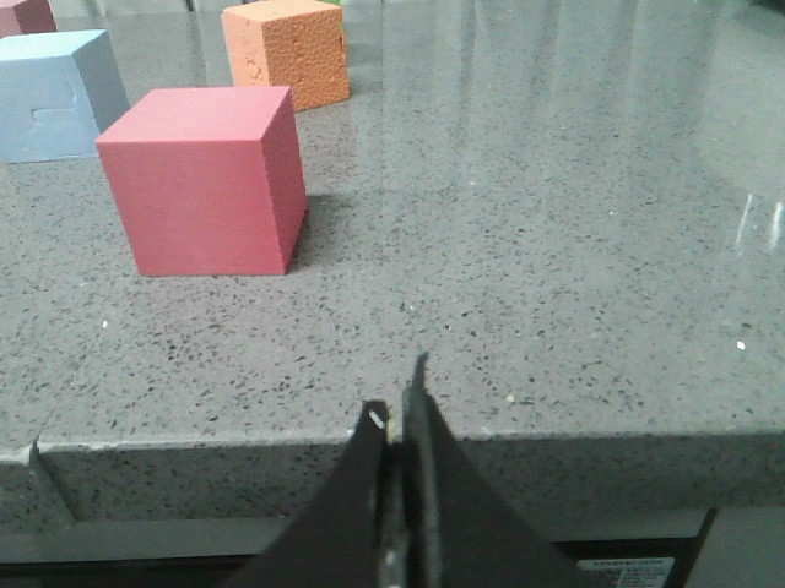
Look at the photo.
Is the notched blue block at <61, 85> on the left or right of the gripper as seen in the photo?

left

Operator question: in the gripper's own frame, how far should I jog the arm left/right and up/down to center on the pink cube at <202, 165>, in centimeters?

You'd move 7.3 cm left and 3.1 cm up.

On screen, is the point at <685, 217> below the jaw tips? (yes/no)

No.

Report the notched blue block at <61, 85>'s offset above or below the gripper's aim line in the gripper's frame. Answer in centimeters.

Move 5.3 cm up.

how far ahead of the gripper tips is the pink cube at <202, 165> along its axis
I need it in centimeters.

Looks like 12.7 cm.

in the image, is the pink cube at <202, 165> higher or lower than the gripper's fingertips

In the image, the pink cube at <202, 165> appears higher than the gripper's fingertips.

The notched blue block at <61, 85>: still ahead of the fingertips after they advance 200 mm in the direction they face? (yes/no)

yes

